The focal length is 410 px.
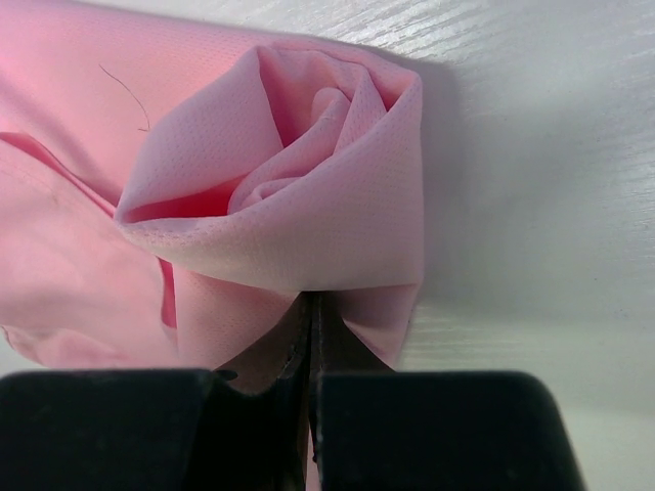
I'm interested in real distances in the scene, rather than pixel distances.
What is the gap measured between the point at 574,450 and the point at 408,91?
144 mm

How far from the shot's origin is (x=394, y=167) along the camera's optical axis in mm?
115

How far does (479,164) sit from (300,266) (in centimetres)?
6.1

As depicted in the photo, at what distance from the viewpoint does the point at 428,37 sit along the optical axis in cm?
10.5

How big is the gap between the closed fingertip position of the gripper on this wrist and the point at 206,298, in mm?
43

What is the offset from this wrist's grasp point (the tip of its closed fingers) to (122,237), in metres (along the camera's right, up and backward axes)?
(-0.087, 0.024, -0.029)

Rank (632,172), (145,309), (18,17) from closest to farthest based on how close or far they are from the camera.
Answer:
(632,172) < (18,17) < (145,309)

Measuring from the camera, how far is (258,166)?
0.13 metres

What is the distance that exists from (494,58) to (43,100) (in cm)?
17.1

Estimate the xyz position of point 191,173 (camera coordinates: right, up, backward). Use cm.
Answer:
(-4.0, 2.2, -11.8)

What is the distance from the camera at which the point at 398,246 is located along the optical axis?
0.429 feet

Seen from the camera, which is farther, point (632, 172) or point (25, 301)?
point (25, 301)

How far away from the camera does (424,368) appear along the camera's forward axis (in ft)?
0.53

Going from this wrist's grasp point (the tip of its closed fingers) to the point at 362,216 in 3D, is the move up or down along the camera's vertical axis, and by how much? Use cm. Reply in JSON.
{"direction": "up", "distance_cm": 2.9}

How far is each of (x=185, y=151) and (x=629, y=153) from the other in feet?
0.38

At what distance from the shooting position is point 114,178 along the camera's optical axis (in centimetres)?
16.8

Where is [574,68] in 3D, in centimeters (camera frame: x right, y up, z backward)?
(5.8, 4.3, -9.5)

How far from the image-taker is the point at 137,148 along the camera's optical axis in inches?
6.24

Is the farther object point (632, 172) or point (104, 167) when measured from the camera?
point (104, 167)

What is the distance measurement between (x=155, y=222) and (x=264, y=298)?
0.05 m

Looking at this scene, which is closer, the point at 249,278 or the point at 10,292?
the point at 249,278

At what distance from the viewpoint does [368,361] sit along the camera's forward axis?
8.3cm

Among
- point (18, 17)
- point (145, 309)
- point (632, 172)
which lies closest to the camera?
point (632, 172)

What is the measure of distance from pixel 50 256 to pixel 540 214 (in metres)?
0.21

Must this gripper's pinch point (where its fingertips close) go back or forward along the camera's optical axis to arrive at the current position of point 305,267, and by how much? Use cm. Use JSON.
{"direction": "back", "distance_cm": 2.1}

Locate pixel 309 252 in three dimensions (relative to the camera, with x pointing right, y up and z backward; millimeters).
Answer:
(-6, -1, -124)

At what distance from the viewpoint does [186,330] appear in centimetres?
17.0
